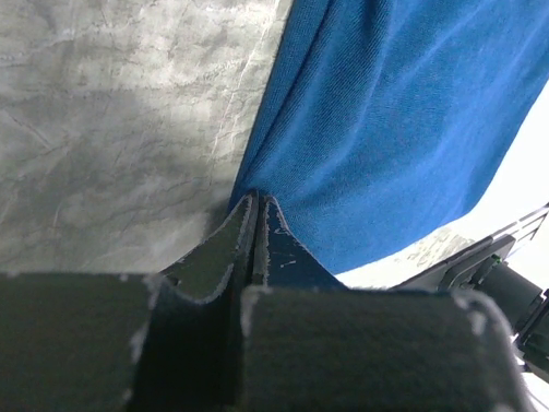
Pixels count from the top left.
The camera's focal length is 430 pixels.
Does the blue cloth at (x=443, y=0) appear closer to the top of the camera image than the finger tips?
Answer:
Yes.
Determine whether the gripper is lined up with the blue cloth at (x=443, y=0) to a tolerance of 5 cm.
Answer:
No.
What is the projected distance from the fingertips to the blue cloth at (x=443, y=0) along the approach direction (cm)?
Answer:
6
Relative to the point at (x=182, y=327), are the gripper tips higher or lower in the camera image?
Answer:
Higher.
